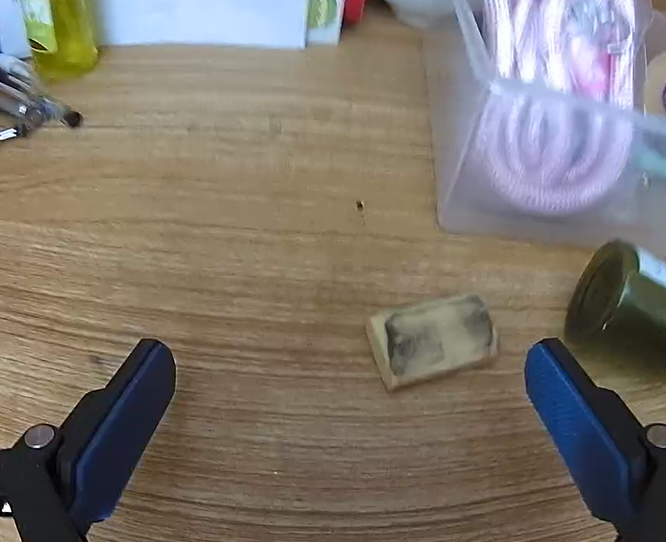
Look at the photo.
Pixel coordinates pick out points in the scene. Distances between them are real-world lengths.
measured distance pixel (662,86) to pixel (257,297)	0.266 metres.
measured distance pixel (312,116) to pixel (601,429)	0.180 metres.
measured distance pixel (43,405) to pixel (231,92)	0.170 metres.
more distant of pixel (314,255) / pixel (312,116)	Pixel (312,116).
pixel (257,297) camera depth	0.148 metres.
